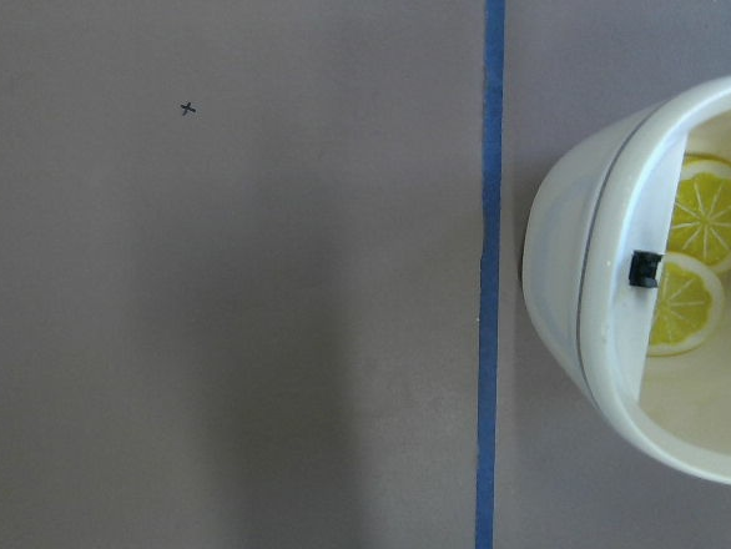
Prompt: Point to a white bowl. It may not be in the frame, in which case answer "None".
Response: (586, 283)

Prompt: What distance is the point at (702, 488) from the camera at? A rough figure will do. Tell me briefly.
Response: It's roughly 33cm from the lens.

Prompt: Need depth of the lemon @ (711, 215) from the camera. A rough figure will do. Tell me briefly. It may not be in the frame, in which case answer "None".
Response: It's about 30cm away.

